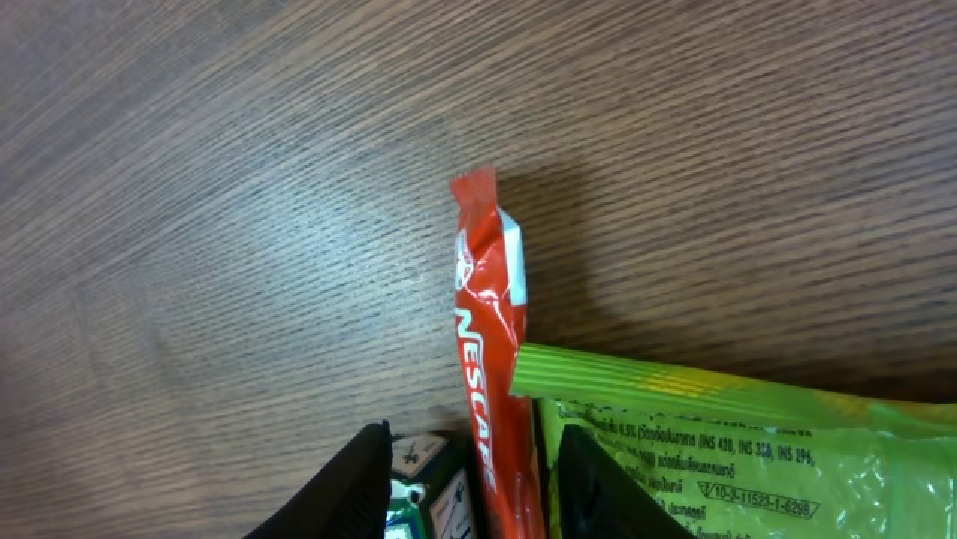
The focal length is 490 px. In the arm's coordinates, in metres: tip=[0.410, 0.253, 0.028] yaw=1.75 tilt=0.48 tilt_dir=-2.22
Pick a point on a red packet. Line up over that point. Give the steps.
Red packet: at (489, 256)
Where the gripper would land: (490, 424)
Gap right in the image ≈ 0.000 m
Gap up in the image ≈ 0.037 m
Image right, in the arm's axes = (cos(yaw), sin(yaw)) = (cos(1.75), sin(1.75)) = (-0.178, 0.984)
Image up, in the arm's axes = (-sin(yaw), cos(yaw)) = (-0.984, -0.178)
Move = gap right × image right + gap up × image up = 0.000 × (-0.178, 0.984) + 0.037 × (-0.984, -0.178) = (-0.036, -0.007) m
New position = tip + move = (0.410, 0.253) + (-0.036, -0.007) = (0.374, 0.246) m
Distance to move = √((-0.036)² + (-0.007)²) = 0.037 m
Lined up to begin with (within 0.02 m)? 0.037 ≥ 0.02, so no
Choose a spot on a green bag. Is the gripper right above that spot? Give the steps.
Green bag: at (766, 458)
Where the gripper would land: (490, 424)
Gap right in the image ≈ 0.053 m
Gap up in the image ≈ 0.001 m
Image right, in the arm's axes = (cos(yaw), sin(yaw)) = (cos(1.75), sin(1.75)) = (-0.178, 0.984)
Image up, in the arm's axes = (-sin(yaw), cos(yaw)) = (-0.984, -0.178)
Move = gap right × image right + gap up × image up = 0.053 × (-0.178, 0.984) + 0.001 × (-0.984, -0.178) = (-0.010, 0.052) m
New position = tip + move = (0.410, 0.253) + (-0.010, 0.052) = (0.400, 0.305) m
Distance to move = √((-0.010)² + 0.052²) = 0.053 m
Lined up (within 0.02 m)? 0.053 ≥ 0.02, so no
